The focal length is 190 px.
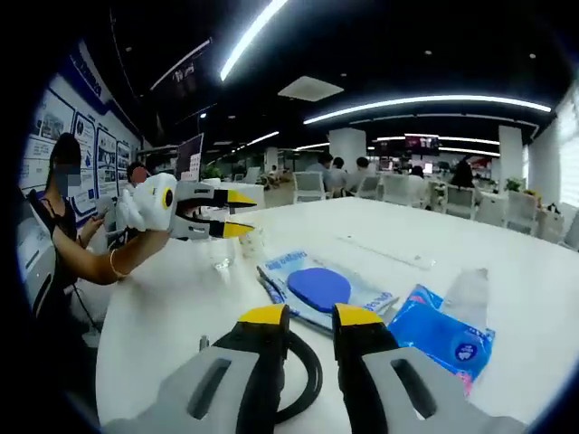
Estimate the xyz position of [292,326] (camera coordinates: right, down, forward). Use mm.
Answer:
(-15, 139, 223)

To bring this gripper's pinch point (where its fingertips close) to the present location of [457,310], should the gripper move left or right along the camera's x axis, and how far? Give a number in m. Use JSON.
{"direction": "right", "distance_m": 0.146}

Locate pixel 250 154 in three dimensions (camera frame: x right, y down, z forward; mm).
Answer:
(-1533, -1872, 5091)

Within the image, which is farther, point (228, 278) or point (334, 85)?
point (334, 85)

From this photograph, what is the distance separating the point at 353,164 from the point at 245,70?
340.9 cm

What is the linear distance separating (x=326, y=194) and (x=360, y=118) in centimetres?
291.9

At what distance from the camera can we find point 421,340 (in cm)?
13.6

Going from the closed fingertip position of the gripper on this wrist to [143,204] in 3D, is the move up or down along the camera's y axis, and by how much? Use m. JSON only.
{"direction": "up", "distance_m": 0.075}

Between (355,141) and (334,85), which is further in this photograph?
(355,141)

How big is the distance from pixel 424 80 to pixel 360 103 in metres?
1.680

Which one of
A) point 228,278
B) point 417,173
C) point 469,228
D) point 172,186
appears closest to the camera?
point 172,186

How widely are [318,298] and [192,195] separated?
244 millimetres

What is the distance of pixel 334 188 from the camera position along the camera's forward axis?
10.267ft

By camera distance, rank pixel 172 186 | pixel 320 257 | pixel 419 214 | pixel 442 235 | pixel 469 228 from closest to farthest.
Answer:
pixel 172 186, pixel 320 257, pixel 442 235, pixel 469 228, pixel 419 214

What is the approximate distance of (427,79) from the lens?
6.932ft

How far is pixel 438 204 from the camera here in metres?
2.223

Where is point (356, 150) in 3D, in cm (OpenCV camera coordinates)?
(136.2, -180.4, 464.0)

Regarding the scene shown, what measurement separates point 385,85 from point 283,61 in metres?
1.922

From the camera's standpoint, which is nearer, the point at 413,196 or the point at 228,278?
the point at 228,278

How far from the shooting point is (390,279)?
1.053 ft

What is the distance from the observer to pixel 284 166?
5.094 meters

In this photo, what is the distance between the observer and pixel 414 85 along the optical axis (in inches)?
96.70

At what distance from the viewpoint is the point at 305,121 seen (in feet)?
14.861

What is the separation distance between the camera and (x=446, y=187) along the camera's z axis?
205.6 cm

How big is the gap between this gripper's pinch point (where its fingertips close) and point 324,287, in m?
0.168

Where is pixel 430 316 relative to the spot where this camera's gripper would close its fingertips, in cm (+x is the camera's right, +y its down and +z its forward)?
(11.8, 4.3, 2.1)

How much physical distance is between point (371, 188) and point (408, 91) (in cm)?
231.5
